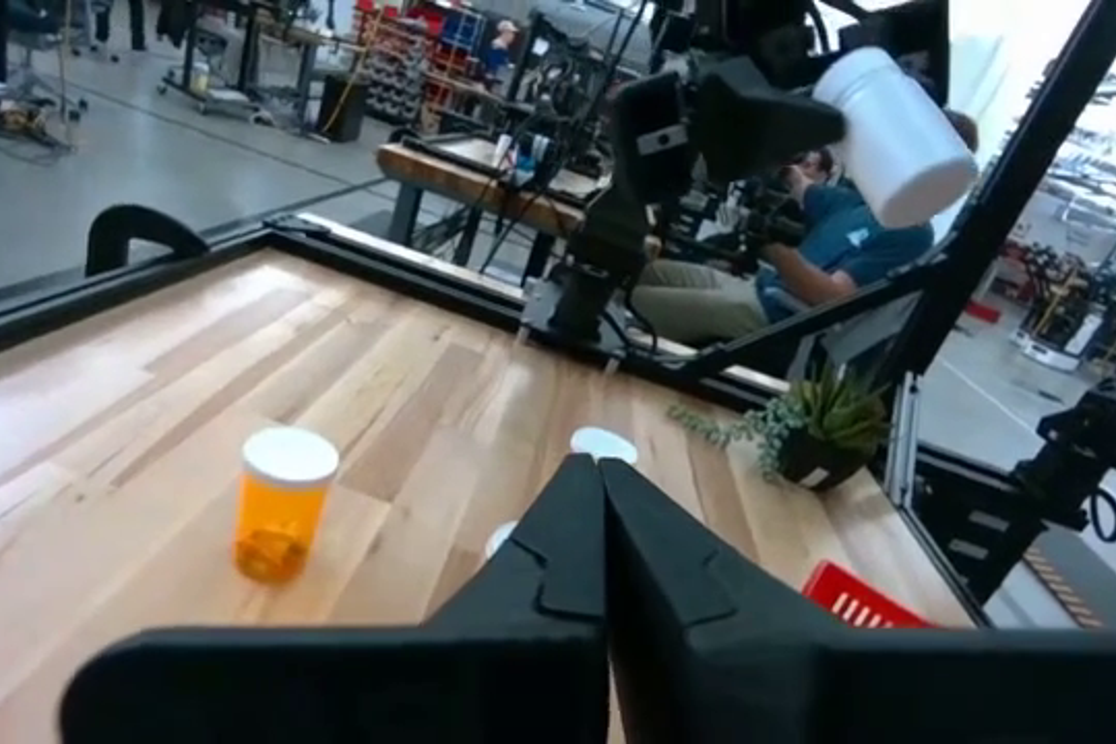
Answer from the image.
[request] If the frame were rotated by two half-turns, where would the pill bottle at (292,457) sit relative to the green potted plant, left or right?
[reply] left
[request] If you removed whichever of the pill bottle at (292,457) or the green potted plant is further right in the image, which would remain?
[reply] the pill bottle
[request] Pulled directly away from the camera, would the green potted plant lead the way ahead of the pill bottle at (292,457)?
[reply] yes
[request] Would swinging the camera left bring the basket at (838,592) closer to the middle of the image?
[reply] no
